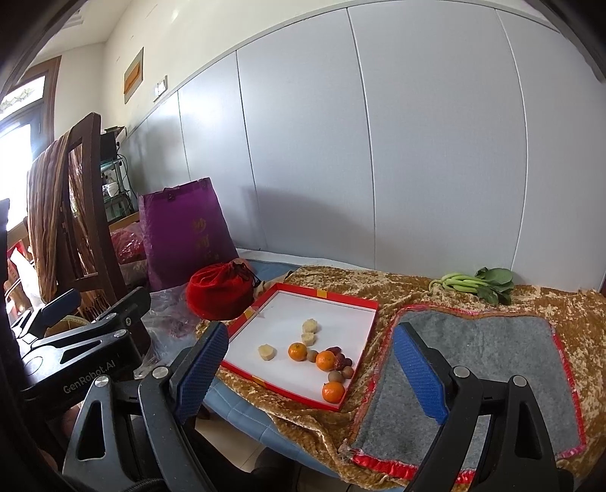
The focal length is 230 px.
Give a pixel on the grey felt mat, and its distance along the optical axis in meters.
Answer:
(488, 363), 0.299 meters

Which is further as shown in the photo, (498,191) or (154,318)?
(154,318)

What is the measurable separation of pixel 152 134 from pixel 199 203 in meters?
0.87

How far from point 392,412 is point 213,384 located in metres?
0.30

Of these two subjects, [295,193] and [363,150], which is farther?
[295,193]

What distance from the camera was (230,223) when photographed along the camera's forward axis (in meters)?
0.87

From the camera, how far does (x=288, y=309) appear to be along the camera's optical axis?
530 millimetres

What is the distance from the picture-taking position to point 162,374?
0.225 ft

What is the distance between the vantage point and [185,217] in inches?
20.60

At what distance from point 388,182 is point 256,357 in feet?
1.59

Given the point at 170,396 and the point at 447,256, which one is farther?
the point at 447,256

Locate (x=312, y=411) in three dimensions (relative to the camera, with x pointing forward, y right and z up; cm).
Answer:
(27.6, 0.5, -21.3)

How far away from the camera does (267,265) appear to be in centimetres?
73.5

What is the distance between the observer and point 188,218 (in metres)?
0.53

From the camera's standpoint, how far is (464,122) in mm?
359

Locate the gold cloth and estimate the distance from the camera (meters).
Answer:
(409,291), 0.535 meters

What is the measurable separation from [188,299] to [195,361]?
1.639 ft

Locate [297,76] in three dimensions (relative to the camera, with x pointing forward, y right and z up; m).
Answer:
(0.488, -0.033, 0.495)

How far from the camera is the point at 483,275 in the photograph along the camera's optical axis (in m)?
0.46
